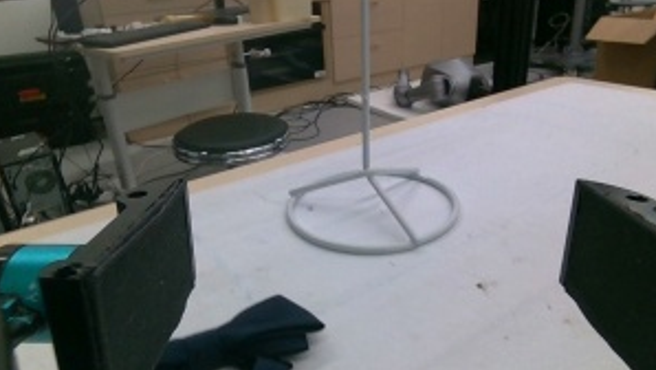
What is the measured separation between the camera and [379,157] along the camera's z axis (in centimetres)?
48.2

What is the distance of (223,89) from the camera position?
2.03 metres

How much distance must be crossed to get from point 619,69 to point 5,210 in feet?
7.80

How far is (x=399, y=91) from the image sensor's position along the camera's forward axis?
2672 millimetres

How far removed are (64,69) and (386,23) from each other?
6.168 ft

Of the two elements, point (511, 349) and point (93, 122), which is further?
point (93, 122)

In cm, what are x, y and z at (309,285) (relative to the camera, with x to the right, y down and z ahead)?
(-1.2, 6.3, 30.1)

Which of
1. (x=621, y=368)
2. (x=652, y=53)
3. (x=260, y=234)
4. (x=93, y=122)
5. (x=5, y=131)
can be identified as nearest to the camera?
(x=621, y=368)

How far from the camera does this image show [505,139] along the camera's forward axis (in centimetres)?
50.7

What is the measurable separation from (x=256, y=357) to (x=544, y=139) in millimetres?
397

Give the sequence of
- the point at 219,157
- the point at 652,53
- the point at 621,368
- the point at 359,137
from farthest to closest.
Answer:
the point at 652,53 > the point at 219,157 > the point at 359,137 > the point at 621,368

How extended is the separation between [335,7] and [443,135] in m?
2.51

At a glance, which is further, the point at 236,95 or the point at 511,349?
the point at 236,95

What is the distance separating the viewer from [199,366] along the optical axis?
23.5cm

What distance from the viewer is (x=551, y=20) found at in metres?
3.44

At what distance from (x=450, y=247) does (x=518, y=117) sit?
0.31m

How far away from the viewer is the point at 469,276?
0.30 meters

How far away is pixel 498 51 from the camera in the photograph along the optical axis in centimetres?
151.1

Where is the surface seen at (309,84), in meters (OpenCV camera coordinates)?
(-0.115, -0.617, 2.936)

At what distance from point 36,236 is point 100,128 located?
2430 millimetres

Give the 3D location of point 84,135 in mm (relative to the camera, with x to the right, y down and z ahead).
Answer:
(-1303, -266, 2553)

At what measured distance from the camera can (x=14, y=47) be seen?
245.9cm

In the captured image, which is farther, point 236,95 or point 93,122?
point 93,122
